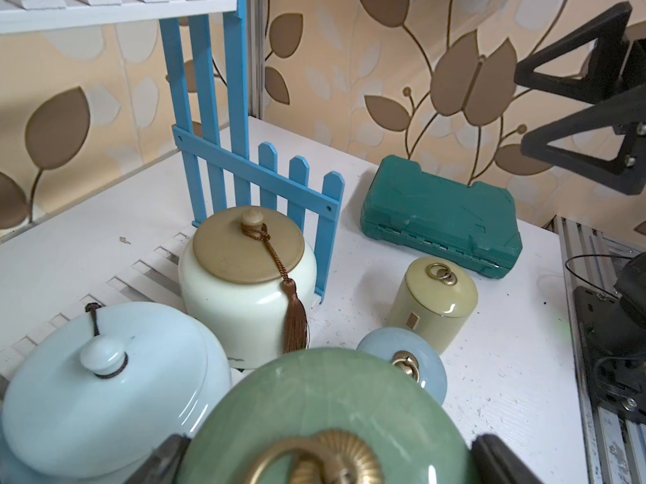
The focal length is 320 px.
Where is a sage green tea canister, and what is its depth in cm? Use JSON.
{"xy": [329, 465], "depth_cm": 7.0}
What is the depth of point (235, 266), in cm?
26.6
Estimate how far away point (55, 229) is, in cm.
42.6
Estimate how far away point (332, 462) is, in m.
0.070
